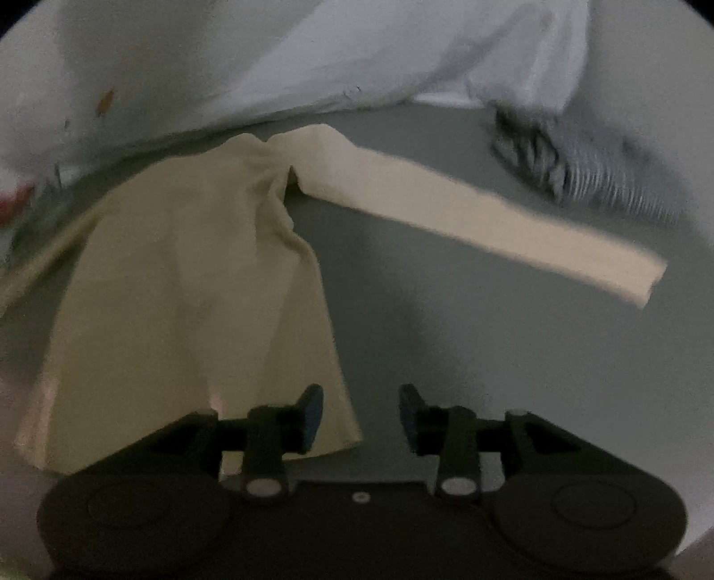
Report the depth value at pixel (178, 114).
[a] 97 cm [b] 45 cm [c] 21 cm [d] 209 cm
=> [b] 45 cm
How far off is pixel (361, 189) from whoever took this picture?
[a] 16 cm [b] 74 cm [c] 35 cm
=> [c] 35 cm
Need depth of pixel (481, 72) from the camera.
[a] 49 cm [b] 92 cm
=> [a] 49 cm
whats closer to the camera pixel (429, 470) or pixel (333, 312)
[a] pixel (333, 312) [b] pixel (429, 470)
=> [b] pixel (429, 470)
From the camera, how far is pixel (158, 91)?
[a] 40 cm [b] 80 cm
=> [a] 40 cm
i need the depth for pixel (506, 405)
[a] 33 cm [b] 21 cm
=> [b] 21 cm
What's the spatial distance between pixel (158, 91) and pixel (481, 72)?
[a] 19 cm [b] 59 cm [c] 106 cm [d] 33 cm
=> [b] 59 cm
